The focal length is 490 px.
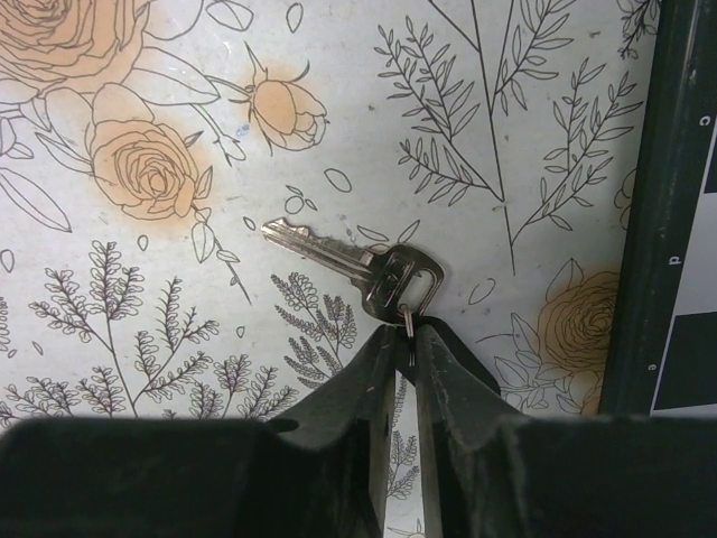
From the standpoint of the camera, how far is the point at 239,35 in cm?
11.5

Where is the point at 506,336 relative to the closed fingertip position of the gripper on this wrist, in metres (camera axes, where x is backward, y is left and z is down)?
(-0.005, -0.034, 0.002)

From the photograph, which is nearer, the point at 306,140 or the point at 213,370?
the point at 306,140

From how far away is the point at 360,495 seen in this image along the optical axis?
8.1 centimetres

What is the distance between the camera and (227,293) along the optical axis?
0.480 ft

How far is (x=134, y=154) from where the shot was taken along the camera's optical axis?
0.128 meters

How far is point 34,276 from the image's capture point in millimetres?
144

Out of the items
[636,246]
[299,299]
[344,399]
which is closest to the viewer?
[344,399]

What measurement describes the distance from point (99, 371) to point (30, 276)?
0.115ft

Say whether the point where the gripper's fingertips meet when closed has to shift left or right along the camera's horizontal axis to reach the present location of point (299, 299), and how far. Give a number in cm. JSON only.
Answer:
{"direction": "left", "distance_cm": 3.1}

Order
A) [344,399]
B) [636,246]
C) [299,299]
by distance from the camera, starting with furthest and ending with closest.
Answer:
[299,299]
[636,246]
[344,399]

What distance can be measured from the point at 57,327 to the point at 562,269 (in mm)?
152

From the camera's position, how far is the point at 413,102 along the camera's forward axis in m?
0.122

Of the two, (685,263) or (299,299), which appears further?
(299,299)

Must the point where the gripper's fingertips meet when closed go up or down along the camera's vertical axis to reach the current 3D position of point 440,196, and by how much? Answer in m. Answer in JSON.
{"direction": "up", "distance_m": 0.040}

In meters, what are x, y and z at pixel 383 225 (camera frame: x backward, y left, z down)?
(-0.136, -0.007, -0.012)

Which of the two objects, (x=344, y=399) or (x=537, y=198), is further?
(x=537, y=198)

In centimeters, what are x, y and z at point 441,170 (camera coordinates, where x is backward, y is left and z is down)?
(-12.9, -2.3, -2.6)

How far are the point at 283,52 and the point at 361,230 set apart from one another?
0.049 meters

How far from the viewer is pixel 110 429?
1.39 inches

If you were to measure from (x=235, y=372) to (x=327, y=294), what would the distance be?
1.64 inches

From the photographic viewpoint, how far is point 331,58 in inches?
4.61

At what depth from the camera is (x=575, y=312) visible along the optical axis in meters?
0.150

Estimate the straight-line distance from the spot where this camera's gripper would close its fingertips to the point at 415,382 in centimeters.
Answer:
2.0

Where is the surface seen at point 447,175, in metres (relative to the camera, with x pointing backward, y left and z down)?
(-0.130, -0.024, -0.025)

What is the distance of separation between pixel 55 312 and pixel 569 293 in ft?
0.505
